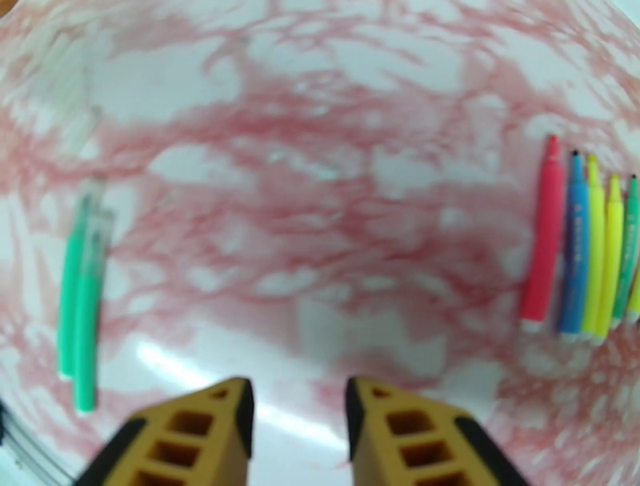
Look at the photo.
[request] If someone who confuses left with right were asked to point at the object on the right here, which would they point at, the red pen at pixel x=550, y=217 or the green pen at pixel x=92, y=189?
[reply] the green pen
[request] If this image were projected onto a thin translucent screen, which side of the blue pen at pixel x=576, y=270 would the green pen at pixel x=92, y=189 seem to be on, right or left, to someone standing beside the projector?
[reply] left
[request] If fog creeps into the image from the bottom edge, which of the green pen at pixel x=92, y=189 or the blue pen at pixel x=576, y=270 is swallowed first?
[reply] the blue pen
